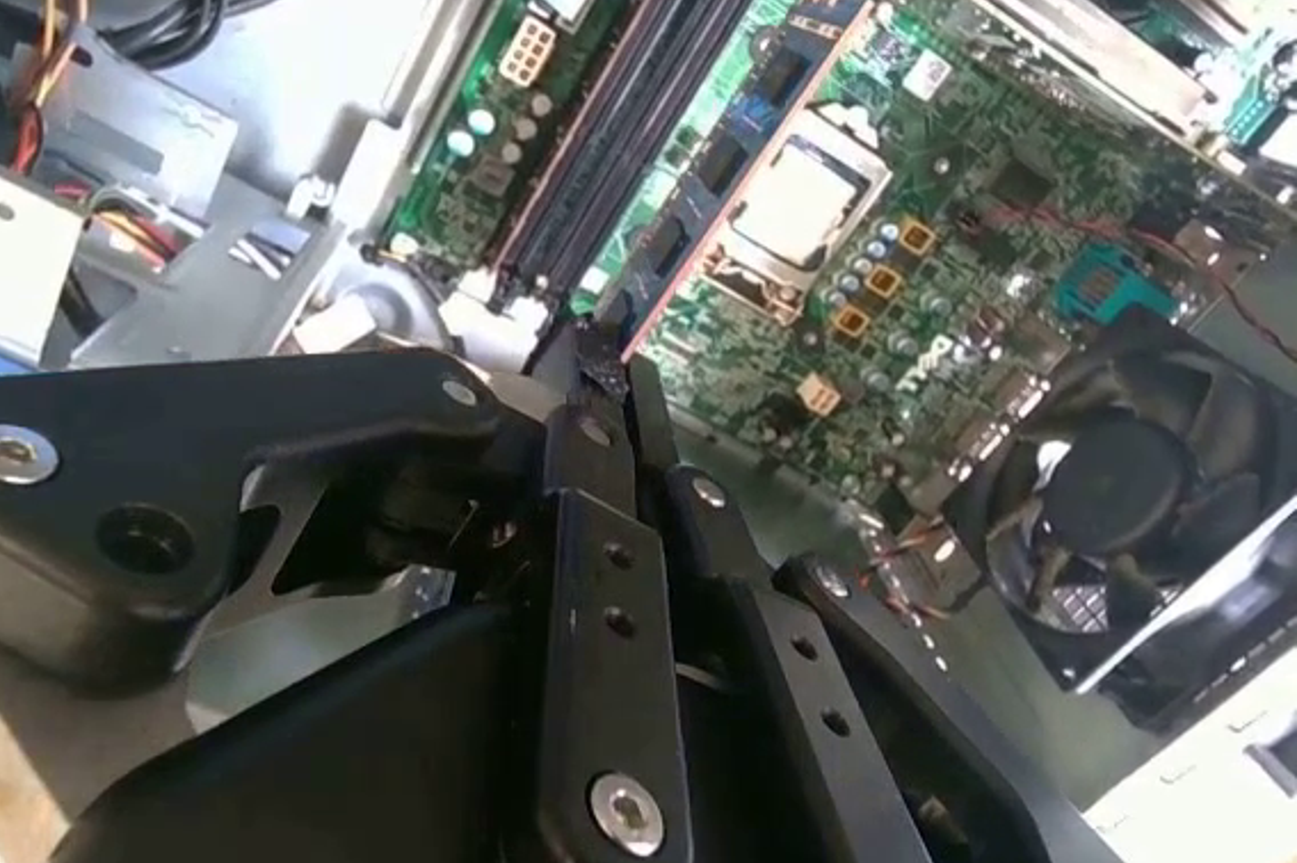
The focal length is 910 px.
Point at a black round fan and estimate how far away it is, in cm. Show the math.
Position in the image: (1138, 521)
Edge pixels: (1001, 591), (1245, 378)
Span in the image = √((1245 − 1001)² + (591 − 378)²) = 324 px
Actual span ≈ 9.0 cm
Distance from the camera = focal length × actual span / span in the image = 910 × 9.0 / 324 = 25.3 cm
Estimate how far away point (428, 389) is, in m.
0.109
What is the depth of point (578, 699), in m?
0.071
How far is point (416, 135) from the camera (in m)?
0.312
